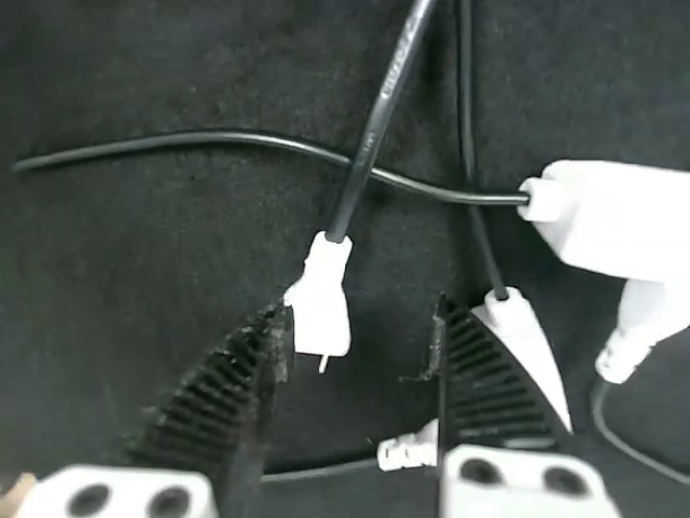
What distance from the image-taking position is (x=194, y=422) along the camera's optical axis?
0.296 feet

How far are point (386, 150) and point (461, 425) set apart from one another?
0.248 feet

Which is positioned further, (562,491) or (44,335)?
(44,335)

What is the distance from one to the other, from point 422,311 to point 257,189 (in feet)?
0.210

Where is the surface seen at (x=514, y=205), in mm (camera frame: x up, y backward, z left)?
(13, -141, -51)

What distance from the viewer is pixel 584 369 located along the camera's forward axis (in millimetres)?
166

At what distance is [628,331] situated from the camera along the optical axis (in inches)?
5.51

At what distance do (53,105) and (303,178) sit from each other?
6.8 centimetres

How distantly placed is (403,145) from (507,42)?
0.035 meters

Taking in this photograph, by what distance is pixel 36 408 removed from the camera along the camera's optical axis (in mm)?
172

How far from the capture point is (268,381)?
0.110m

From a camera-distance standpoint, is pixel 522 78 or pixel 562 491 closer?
pixel 562 491

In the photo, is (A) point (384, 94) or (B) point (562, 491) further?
(A) point (384, 94)

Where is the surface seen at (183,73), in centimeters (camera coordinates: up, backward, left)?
(4.5, -12.5, 3.9)

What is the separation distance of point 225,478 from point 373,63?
99mm

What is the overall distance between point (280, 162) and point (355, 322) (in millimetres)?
57

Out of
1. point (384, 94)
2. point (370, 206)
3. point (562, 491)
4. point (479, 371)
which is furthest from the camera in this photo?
point (370, 206)

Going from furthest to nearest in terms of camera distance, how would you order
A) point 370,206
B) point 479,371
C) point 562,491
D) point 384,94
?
point 370,206, point 384,94, point 479,371, point 562,491

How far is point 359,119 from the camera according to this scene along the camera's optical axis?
5.12 inches

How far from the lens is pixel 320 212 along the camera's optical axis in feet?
0.465

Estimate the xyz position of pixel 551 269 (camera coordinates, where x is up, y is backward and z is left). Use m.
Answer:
(-0.005, -0.150, -0.065)

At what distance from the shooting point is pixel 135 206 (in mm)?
140

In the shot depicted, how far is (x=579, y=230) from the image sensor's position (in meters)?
0.119
